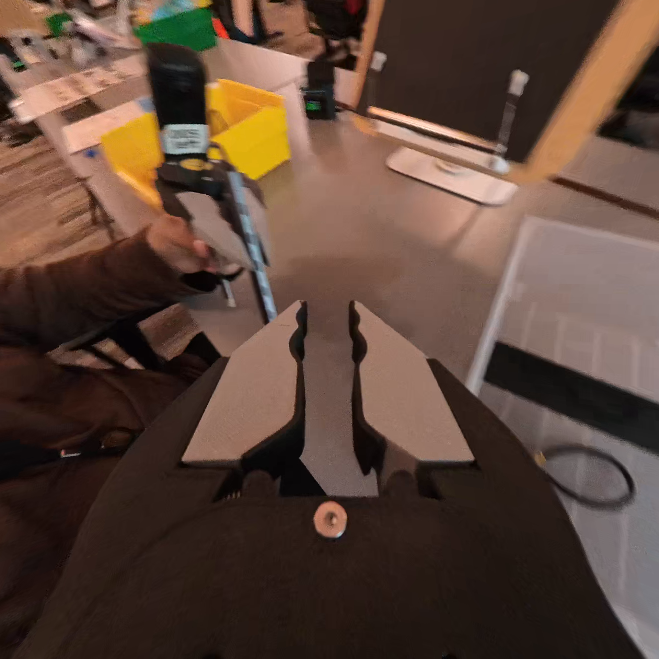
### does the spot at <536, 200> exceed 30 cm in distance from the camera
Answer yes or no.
Yes

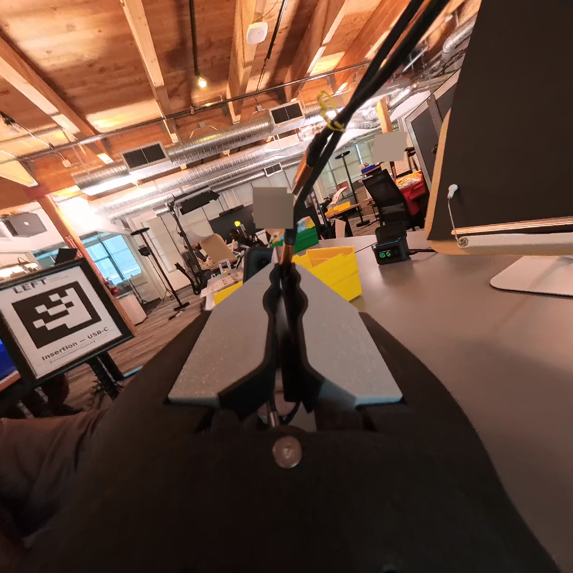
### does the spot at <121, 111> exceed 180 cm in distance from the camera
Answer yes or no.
Yes

